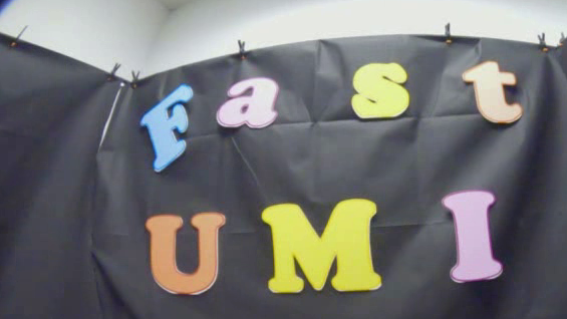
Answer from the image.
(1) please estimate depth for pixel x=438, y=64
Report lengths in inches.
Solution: Approximately 42.5 in
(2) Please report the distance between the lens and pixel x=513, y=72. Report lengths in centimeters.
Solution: Approximately 95.7 cm
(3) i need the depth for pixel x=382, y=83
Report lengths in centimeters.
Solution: Approximately 109.7 cm
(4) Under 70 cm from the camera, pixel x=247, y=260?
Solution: Nope
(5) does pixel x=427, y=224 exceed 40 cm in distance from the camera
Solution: Yep
